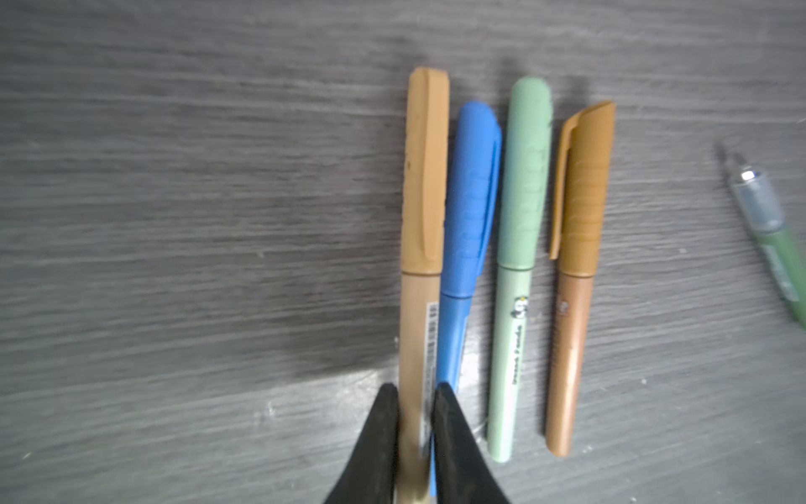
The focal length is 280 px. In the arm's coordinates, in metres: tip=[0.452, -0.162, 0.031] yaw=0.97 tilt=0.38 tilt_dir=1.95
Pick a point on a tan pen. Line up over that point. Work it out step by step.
Tan pen: pixel (421, 305)
Where the gripper would land: (410, 403)
Gap right in the picture: about 0.002 m
Gap up in the picture: about 0.034 m
Picture right, in the arm's axes = (cos(yaw), sin(yaw)) = (cos(0.97), sin(0.97)) = (0.565, 0.825)
Picture up, in the arm's axes = (-sin(yaw), cos(yaw)) = (-0.825, 0.565)
Move = gap right * picture right + gap up * picture up = 0.002 * (0.565, 0.825) + 0.034 * (-0.825, 0.565) = (-0.027, 0.021) m
Target = tip + move = (0.452, -0.162) + (-0.027, 0.021) = (0.425, -0.141) m
Distance to move = sqrt((-0.027)^2 + 0.021^2) = 0.034 m
Already lined up (within 0.02 m)? 0.034 >= 0.02, so no
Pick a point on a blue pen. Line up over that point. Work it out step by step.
Blue pen: pixel (457, 327)
Where the gripper would land: (410, 403)
Gap right in the picture: about 0.017 m
Gap up in the picture: about 0.021 m
Picture right, in the arm's axes = (cos(yaw), sin(yaw)) = (cos(0.97), sin(0.97)) = (0.565, 0.825)
Picture up, in the arm's axes = (-sin(yaw), cos(yaw)) = (-0.825, 0.565)
Move = gap right * picture right + gap up * picture up = 0.017 * (0.565, 0.825) + 0.021 * (-0.825, 0.565) = (-0.008, 0.026) m
Target = tip + move = (0.452, -0.162) + (-0.008, 0.026) = (0.444, -0.136) m
Distance to move = sqrt((-0.008)^2 + 0.026^2) = 0.027 m
Already lined up (within 0.02 m)? 0.027 >= 0.02, so no
